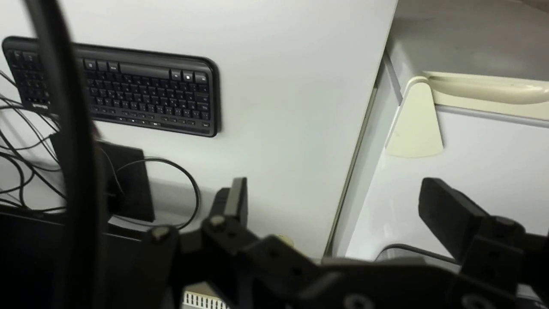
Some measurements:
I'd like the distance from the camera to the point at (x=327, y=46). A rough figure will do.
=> Roughly 523mm.
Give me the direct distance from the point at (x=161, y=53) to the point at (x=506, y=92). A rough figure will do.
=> Roughly 561mm.
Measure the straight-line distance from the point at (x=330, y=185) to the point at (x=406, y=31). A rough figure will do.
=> Roughly 330mm.
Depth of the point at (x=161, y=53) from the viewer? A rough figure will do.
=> Roughly 595mm.
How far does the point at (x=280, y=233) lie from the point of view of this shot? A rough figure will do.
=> Roughly 801mm.
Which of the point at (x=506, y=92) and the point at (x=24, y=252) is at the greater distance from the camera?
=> The point at (x=24, y=252).
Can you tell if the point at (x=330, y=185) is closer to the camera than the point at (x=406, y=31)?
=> No.
